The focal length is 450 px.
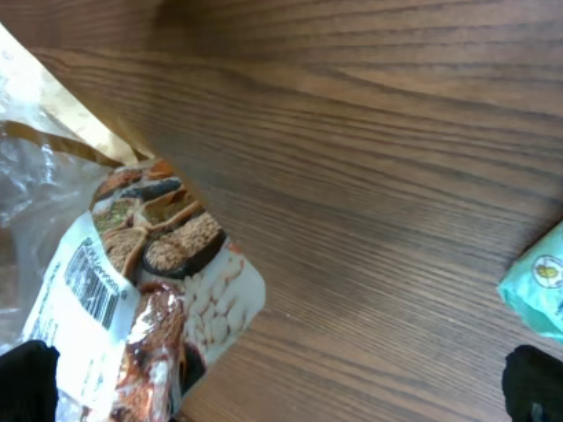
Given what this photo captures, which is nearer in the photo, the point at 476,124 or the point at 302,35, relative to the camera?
the point at 476,124

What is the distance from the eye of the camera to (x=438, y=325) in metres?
0.226

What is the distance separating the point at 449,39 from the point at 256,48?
0.335 ft

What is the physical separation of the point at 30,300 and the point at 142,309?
0.243ft

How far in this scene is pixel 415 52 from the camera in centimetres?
18.5

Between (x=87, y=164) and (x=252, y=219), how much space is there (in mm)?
139

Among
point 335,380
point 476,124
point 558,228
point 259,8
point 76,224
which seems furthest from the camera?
point 335,380

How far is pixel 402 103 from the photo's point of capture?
0.643ft

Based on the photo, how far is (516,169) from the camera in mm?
176

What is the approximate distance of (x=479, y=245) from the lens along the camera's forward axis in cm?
19.7

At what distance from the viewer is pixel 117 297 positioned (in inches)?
4.27

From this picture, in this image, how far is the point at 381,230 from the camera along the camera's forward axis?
0.743 ft

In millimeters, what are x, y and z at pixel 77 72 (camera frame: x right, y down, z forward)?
(-159, -109, 350)

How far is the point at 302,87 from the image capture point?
22.6 centimetres

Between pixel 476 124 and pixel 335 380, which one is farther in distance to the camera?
pixel 335 380

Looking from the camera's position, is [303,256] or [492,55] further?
[303,256]

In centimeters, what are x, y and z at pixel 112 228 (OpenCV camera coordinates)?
(-4.4, 0.5, 11.7)

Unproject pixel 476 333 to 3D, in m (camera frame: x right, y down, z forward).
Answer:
(0.095, 0.059, 0.214)

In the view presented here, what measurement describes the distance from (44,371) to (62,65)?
0.334 m

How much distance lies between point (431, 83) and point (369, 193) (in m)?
0.062

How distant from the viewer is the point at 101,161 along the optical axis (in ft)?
0.513

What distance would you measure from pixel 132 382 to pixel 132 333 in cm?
1.7

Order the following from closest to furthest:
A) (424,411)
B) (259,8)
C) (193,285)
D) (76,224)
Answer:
1. (193,285)
2. (76,224)
3. (259,8)
4. (424,411)
